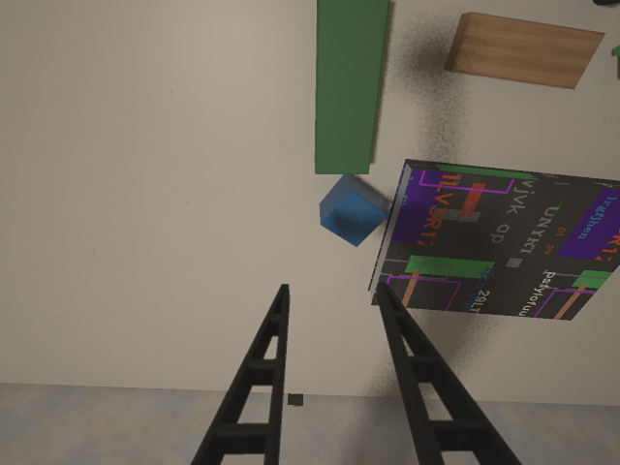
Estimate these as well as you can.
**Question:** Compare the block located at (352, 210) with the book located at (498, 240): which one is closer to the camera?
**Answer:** block

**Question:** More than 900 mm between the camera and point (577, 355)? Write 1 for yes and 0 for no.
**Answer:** 0

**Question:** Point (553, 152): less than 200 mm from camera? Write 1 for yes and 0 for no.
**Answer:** 0

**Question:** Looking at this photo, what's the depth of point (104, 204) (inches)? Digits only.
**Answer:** 11.9

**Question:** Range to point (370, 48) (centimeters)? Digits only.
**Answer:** 19.3

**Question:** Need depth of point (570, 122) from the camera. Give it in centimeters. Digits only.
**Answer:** 25.6

